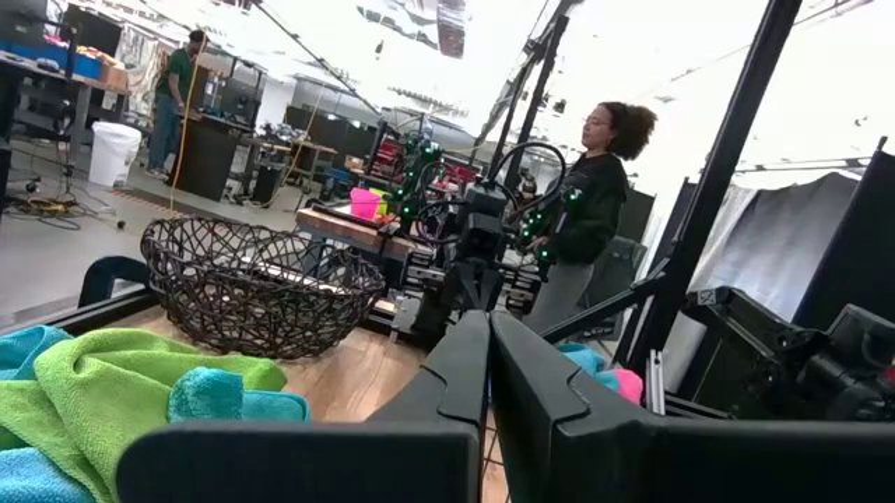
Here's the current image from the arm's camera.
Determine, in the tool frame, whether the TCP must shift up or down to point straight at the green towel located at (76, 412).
down
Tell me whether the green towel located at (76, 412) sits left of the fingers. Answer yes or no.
yes
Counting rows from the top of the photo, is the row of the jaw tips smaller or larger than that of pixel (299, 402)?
smaller
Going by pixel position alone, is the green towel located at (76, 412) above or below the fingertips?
below
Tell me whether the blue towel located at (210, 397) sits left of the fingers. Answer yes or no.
yes
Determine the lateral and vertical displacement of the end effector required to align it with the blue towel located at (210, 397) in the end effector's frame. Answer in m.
left by 0.194 m and down by 0.164 m
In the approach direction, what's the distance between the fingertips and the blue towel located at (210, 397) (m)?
0.188 m
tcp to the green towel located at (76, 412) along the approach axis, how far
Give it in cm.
12.5 cm
